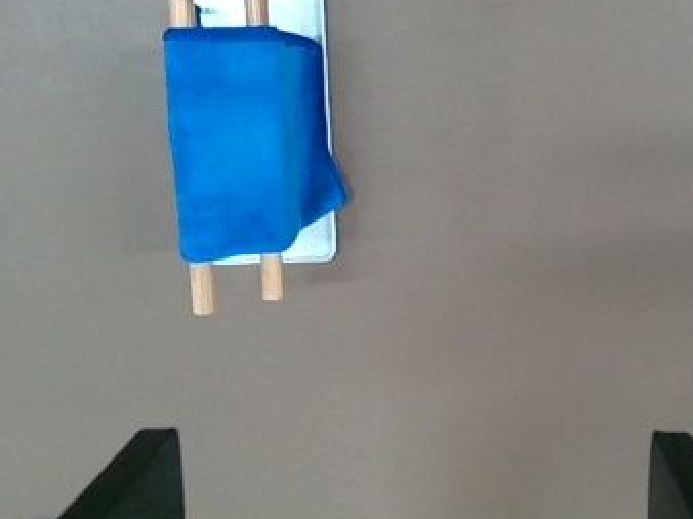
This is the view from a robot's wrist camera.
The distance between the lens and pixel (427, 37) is 24.3 inches.
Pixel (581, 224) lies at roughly 25.1 inches from the camera.
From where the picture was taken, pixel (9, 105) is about 26.5 inches away.
